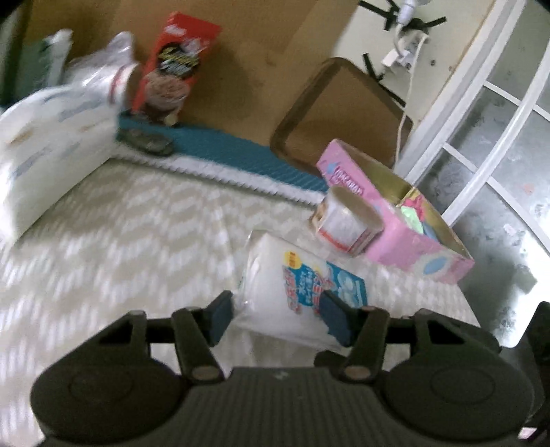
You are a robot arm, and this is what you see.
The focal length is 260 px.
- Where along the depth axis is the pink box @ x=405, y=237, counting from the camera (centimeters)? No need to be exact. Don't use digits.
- thirty-one centimetres
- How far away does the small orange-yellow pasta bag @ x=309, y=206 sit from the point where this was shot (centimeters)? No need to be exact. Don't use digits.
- not visible
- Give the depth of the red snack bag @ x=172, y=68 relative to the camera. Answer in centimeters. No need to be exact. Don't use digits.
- twenty-nine centimetres
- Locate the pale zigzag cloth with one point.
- x=138, y=233
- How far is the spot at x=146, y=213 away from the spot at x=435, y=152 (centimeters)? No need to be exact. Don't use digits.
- seventy-nine centimetres
